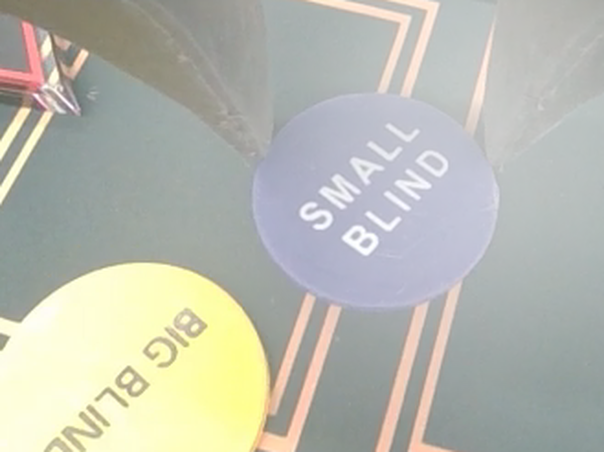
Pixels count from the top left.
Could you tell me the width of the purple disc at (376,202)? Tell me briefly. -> The physical width of the purple disc at (376,202) comes out to 4.7 cm.
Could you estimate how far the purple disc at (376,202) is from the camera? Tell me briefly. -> Seen from the camera, the purple disc at (376,202) lies at a depth of 13.5 cm.
